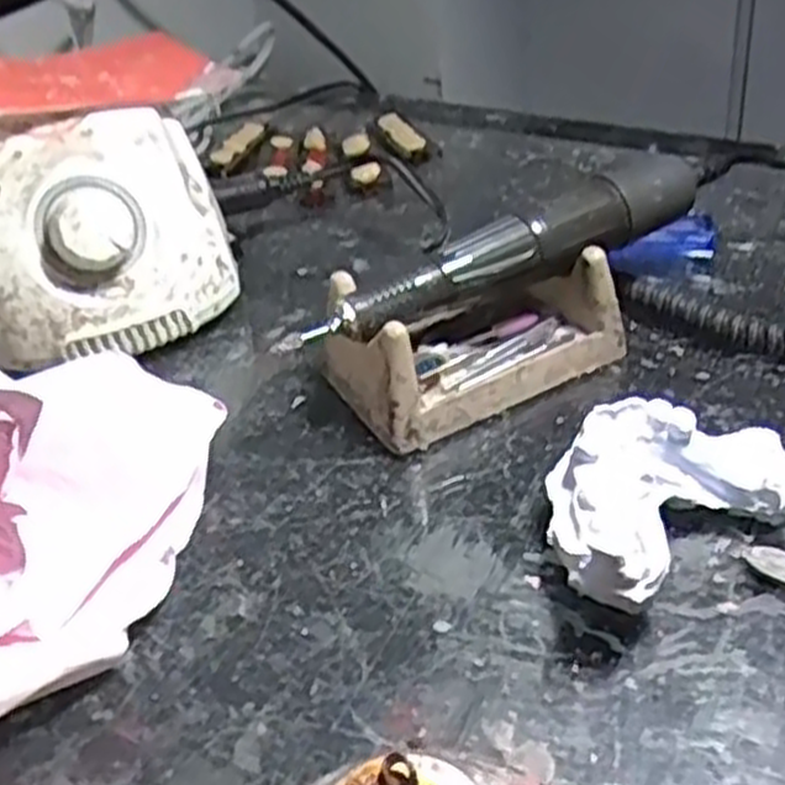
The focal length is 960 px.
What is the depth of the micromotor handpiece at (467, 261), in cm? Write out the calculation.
Edge pixels: (278, 352), (689, 164)
True size ≈ 15.8 cm
Apparent size = √((689 - 278)² + (352 - 164)²) = 452 px
Depth = focal length · true size / apparent size = 960 · 15.8 / 452 = 33.6 cm
